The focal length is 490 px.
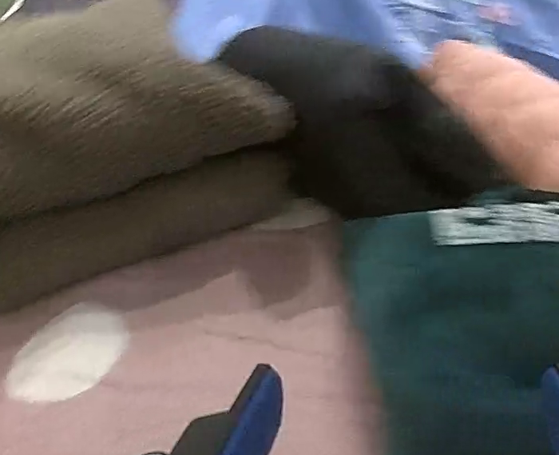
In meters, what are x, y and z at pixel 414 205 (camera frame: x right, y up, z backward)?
(0.083, 0.014, -0.294)

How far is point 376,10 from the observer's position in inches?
38.44

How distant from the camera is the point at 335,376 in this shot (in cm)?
22.6

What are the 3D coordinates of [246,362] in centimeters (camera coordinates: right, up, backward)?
(-1.7, -6.3, -22.7)

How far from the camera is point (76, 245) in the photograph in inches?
10.26

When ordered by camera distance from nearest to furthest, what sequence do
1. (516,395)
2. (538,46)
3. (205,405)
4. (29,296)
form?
(516,395) < (205,405) < (29,296) < (538,46)

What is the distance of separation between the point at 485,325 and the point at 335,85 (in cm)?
15.4

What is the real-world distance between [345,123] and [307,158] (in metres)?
0.042

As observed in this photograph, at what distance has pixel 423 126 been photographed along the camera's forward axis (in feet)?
0.925

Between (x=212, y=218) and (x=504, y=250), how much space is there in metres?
0.173

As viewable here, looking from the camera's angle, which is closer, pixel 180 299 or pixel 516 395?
pixel 516 395

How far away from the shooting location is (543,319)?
0.201m

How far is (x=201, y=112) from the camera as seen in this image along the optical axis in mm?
259

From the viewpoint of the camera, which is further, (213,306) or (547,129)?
(547,129)

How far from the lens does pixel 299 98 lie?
291mm

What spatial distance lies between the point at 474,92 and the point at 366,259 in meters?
0.227

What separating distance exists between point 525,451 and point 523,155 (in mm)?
247

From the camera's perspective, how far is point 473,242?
9.74 inches

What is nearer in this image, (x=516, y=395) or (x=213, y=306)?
(x=516, y=395)

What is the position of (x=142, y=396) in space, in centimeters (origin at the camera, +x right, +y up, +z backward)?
(-6.4, -7.2, -20.4)

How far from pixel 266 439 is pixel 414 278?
0.159 m

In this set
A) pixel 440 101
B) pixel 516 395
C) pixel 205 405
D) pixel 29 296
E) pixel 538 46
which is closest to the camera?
pixel 516 395

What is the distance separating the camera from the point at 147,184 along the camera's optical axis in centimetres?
27.4
